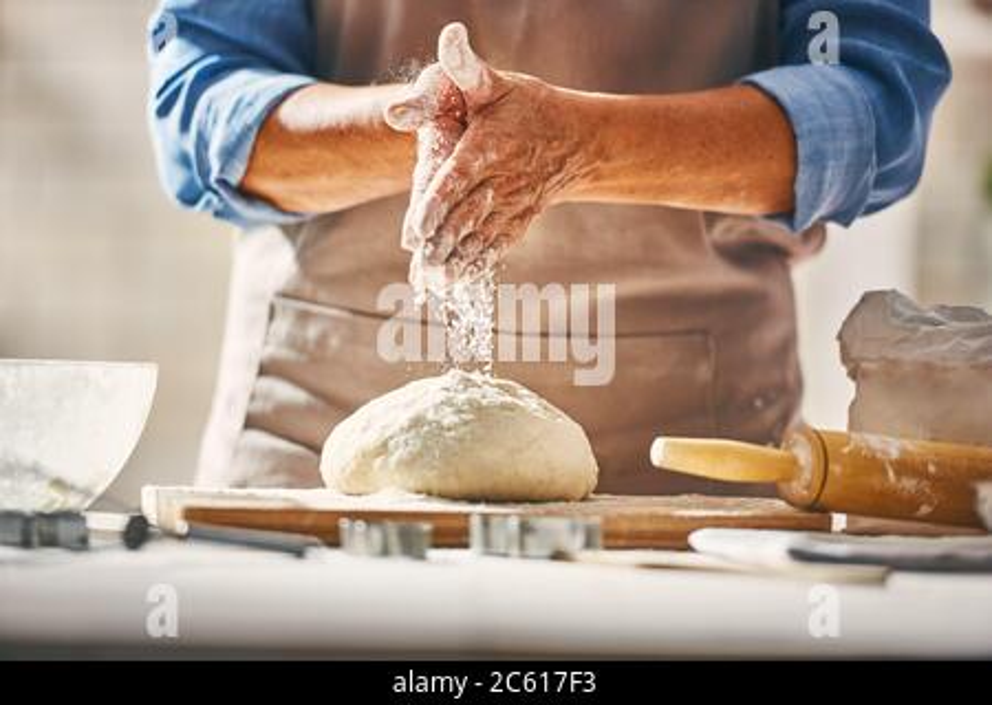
How long is the rolling pin handle from one end to the other? Give it in centimetres. Round it.
Answer:
It's about 10 centimeters long.
How long is the wooden cutting board from one end to the other? Give it in centimetres. Round it.
Answer:
It's about 47 centimeters long.
How long is the metal cookie cutter at x=534, y=536 from one end to the other? Give it in centimetres. Round it.
Answer:
It's about 8 centimeters long.
